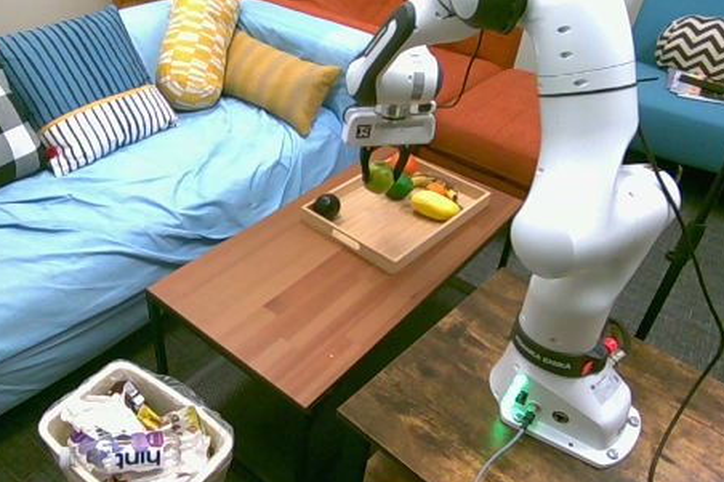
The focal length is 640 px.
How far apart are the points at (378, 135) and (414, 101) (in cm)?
16.0
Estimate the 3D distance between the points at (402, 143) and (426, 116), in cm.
7.9
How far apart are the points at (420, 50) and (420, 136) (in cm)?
22.9
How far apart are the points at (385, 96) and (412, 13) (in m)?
0.195
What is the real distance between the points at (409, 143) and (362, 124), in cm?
12.4
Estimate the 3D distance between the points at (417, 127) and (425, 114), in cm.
3.5
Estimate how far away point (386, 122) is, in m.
1.337
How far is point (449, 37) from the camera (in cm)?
100.8
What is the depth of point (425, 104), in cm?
131.2
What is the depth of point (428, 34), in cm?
100.7
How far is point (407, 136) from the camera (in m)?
1.362
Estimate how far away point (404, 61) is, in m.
1.168
